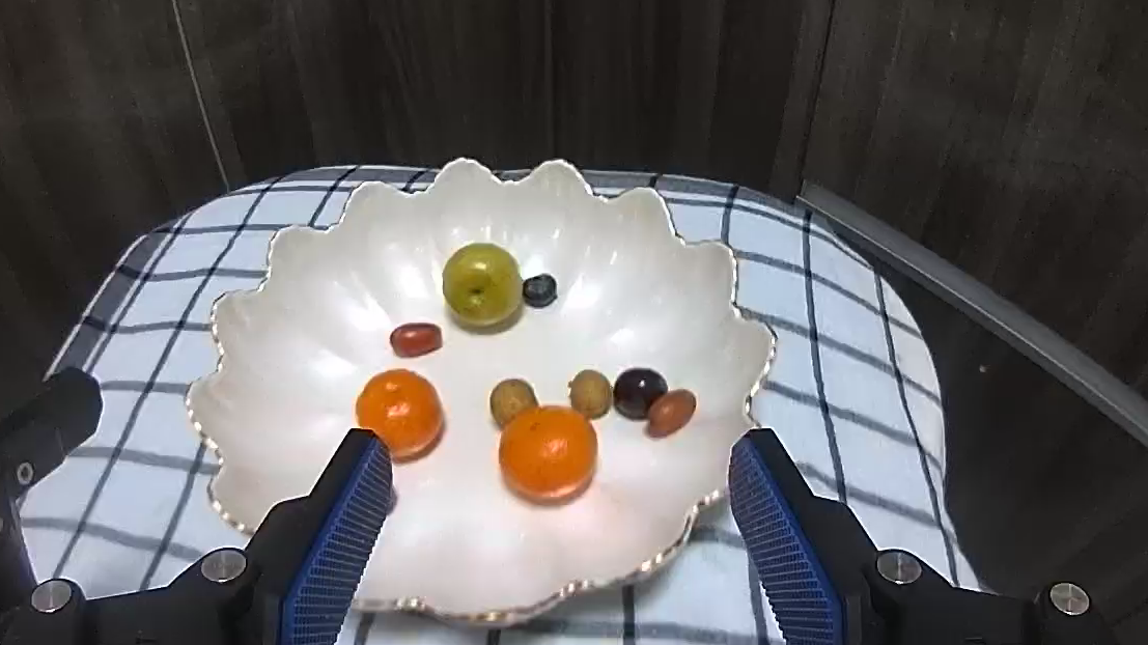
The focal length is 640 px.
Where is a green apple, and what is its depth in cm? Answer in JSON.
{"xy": [483, 285], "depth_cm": 36.1}
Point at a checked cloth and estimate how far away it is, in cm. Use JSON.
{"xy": [819, 299], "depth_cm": 39.7}
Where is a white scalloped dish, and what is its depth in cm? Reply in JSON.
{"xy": [342, 265], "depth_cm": 37.8}
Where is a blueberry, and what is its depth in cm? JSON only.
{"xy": [539, 290], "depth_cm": 39.1}
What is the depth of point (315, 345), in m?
0.36
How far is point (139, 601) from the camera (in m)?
0.07
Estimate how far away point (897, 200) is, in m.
0.52
